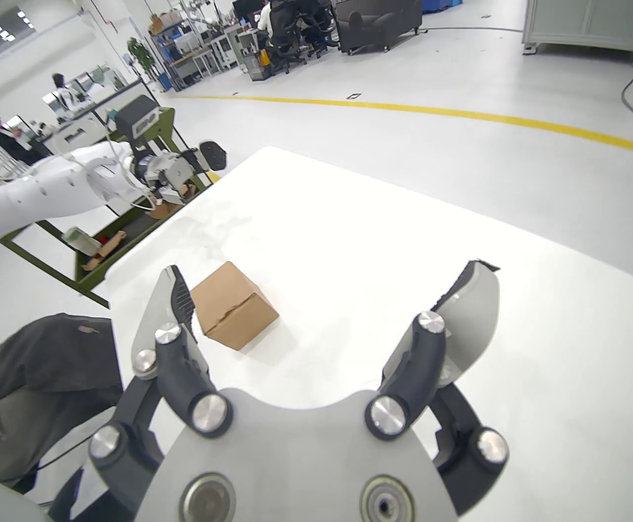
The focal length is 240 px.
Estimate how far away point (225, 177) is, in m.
0.683
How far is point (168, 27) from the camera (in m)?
2.874
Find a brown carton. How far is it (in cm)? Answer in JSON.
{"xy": [234, 310], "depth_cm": 30.3}
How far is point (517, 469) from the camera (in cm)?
18.2
